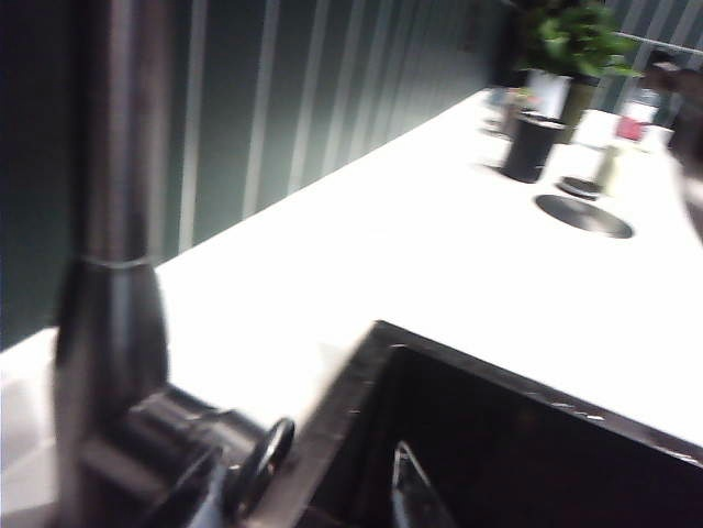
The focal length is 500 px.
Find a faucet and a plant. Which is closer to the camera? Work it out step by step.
Faucet: at (152, 457), depth ≈ 16.4 cm
Plant: at (572, 41), depth ≈ 143.5 cm
Compare the depths: 16.4 < 143.5
Answer: faucet
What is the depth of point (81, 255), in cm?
15.0
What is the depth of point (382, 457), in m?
0.425
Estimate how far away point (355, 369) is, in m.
0.352
